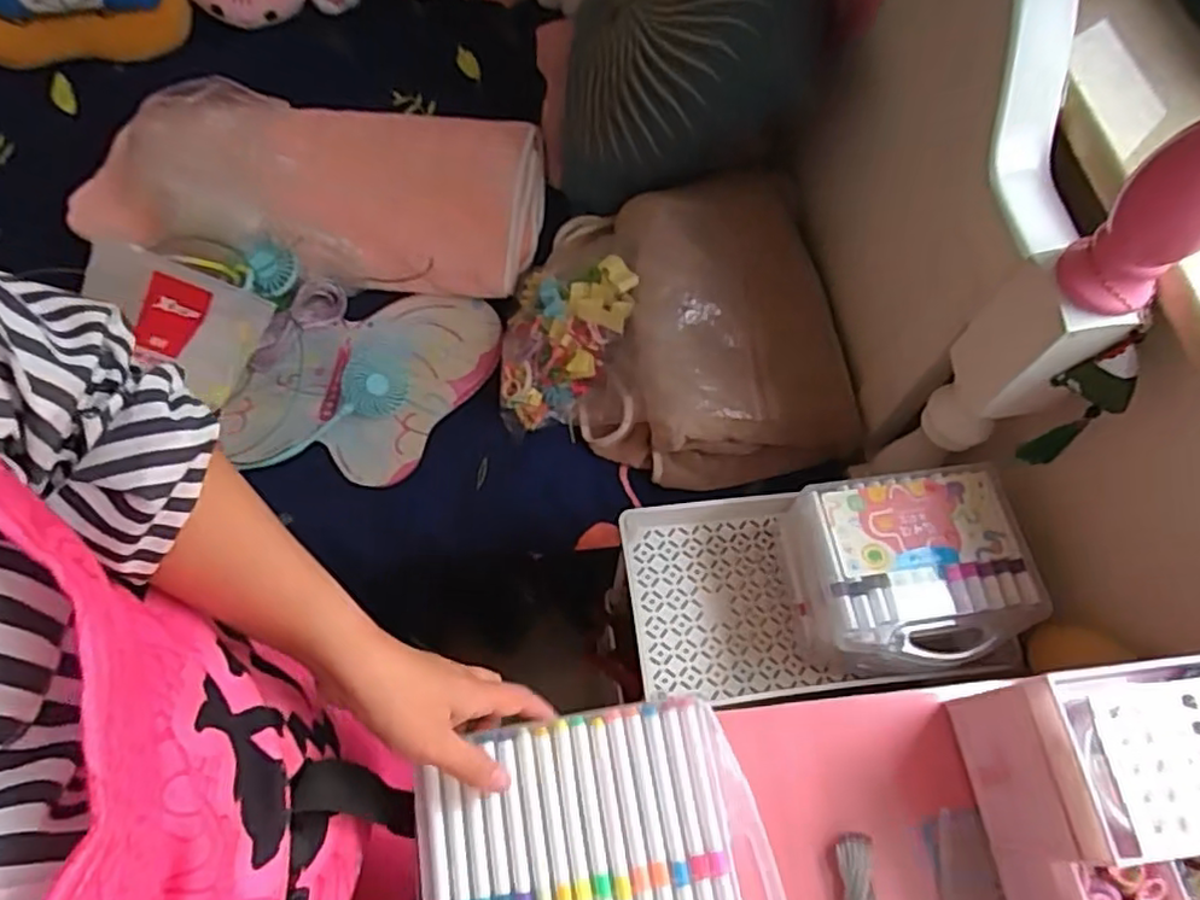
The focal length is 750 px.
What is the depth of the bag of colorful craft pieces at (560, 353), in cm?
90.1
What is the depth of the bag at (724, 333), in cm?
90.6
